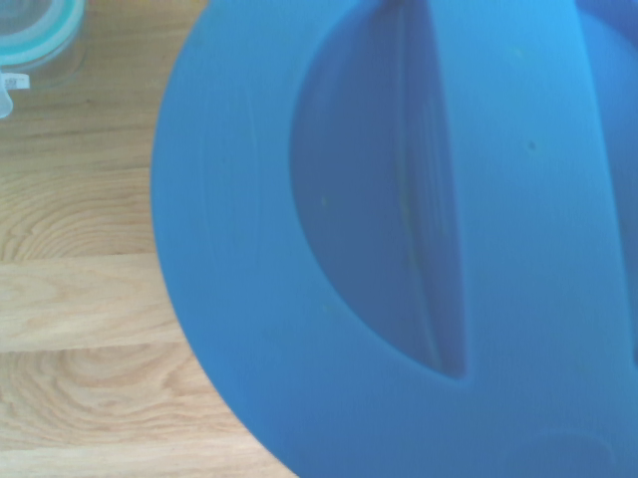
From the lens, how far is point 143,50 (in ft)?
1.217

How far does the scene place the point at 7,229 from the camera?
344 millimetres

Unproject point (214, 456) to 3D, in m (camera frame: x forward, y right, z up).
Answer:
(0.328, -0.057, -0.120)

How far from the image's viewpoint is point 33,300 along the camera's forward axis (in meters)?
0.337

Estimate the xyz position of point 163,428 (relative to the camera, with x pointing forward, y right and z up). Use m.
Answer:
(0.329, -0.084, -0.106)

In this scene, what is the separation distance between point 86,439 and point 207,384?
0.224 ft

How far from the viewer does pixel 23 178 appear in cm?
35.0

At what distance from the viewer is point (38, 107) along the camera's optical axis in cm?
35.9

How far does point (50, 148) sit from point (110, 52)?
6.9cm

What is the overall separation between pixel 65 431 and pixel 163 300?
8.5cm

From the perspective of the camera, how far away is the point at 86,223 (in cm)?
34.8

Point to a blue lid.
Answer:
(399,249)

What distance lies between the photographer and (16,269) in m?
0.340

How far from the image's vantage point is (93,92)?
364 mm
